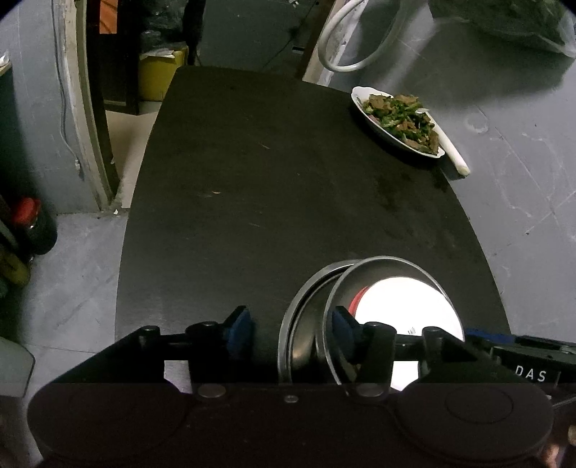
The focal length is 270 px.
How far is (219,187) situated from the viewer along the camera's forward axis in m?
0.259

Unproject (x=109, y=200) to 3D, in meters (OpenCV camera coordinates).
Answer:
(-0.785, -0.204, 0.959)

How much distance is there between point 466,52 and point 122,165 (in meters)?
1.403

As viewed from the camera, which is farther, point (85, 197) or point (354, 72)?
point (85, 197)

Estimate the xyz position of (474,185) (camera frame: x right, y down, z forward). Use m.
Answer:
(0.313, -0.107, 0.379)

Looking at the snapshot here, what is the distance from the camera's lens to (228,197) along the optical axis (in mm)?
256

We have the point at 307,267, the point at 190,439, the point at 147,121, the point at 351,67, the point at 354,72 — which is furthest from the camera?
the point at 147,121

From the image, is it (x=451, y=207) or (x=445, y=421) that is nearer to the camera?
(x=445, y=421)

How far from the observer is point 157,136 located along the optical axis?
10.60 inches

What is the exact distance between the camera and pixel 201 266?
21.3cm

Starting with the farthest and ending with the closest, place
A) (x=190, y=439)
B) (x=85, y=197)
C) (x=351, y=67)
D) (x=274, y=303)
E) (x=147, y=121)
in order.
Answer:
(x=147, y=121) → (x=85, y=197) → (x=351, y=67) → (x=274, y=303) → (x=190, y=439)

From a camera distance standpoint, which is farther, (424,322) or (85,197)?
(85,197)

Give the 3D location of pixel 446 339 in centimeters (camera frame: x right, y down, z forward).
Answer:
(6.2, 3.7, 9.2)

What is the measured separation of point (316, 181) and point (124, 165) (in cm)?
121.7

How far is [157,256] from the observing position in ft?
0.669

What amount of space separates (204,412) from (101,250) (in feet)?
3.669

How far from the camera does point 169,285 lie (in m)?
0.196

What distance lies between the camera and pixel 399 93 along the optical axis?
53.3 centimetres

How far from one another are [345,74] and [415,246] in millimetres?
604

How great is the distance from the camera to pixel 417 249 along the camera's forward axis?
1.004ft

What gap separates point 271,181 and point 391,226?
150 mm

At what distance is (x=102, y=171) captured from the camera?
0.820m

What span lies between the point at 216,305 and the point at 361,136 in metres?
0.342
